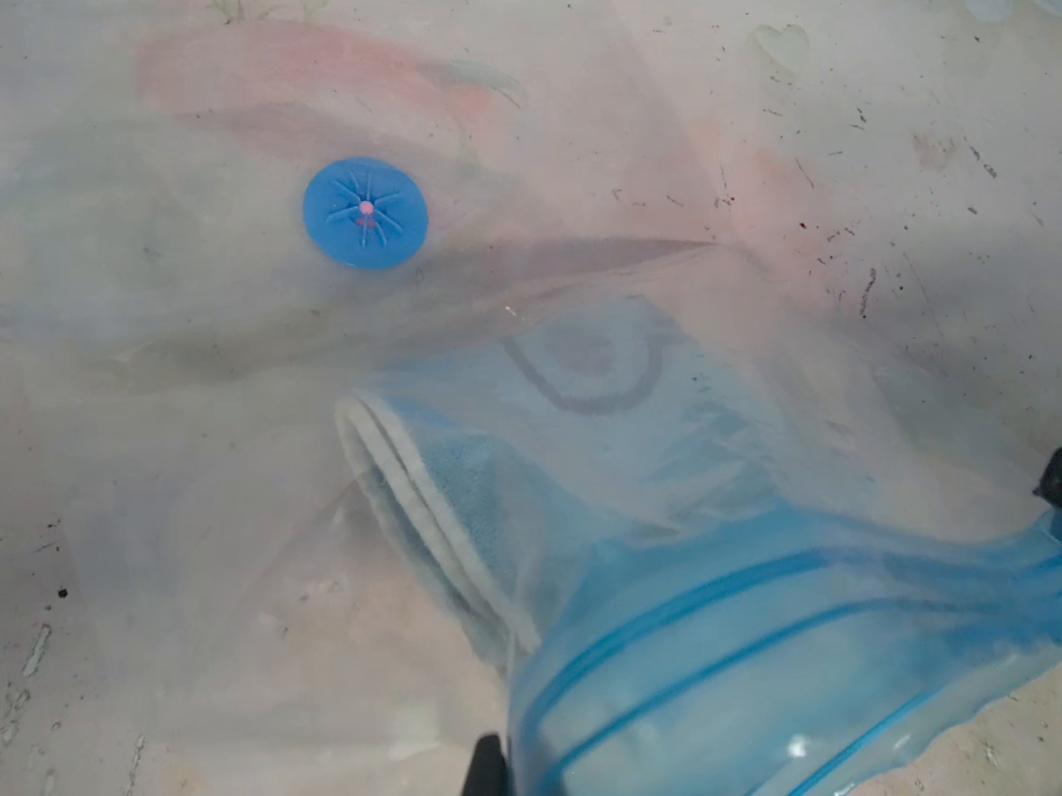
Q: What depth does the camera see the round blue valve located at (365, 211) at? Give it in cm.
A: 27.2 cm from the camera.
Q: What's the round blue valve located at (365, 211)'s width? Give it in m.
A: That'd be about 0.054 m.
